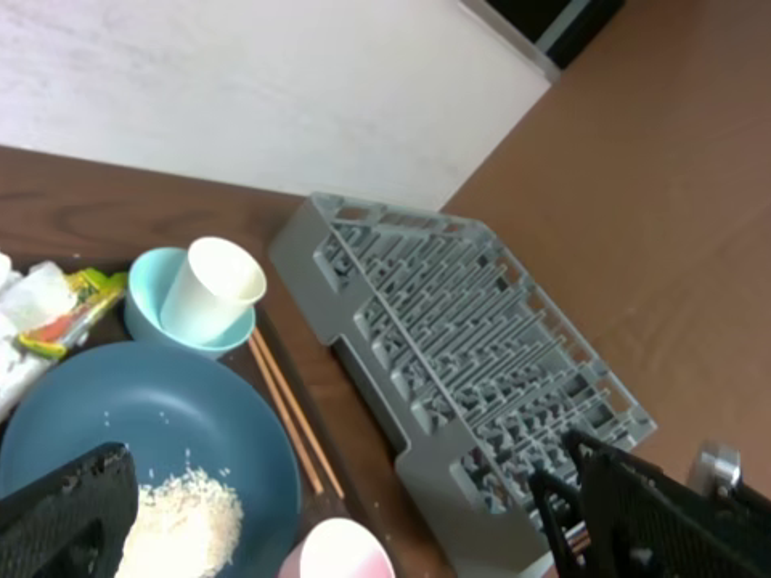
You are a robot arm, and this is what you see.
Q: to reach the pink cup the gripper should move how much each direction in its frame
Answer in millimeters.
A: Left by 13 millimetres, down by 247 millimetres and forward by 171 millimetres.
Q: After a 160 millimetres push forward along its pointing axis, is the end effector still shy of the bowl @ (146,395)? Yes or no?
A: Yes.
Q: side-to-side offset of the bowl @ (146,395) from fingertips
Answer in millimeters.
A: Left by 169 millimetres.
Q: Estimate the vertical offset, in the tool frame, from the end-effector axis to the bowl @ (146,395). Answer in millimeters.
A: Down by 185 millimetres.
